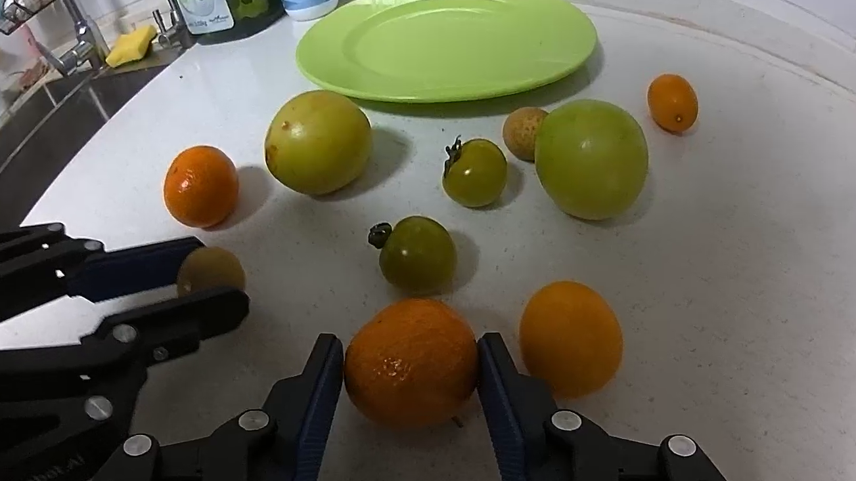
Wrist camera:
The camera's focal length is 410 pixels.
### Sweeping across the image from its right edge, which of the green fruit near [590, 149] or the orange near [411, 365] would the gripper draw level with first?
The green fruit.

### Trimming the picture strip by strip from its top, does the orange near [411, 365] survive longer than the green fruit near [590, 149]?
Yes.

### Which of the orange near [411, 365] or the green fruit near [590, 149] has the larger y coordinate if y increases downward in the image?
The orange.

